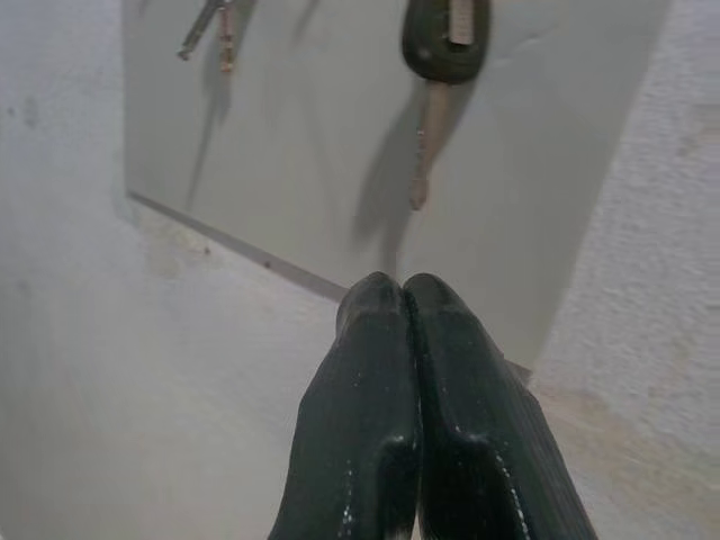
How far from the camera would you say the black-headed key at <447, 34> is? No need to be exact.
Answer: 153 mm.
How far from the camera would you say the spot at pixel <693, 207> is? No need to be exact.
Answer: 145 mm.
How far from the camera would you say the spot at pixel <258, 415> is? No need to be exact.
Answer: 305 mm.
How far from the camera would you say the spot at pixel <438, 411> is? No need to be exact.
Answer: 61 mm.
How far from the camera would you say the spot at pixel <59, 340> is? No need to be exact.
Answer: 477 mm.
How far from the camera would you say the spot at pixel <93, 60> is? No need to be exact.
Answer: 317 mm.
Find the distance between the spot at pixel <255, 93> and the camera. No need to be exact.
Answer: 233 mm.
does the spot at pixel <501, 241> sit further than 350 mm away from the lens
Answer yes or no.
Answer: No.
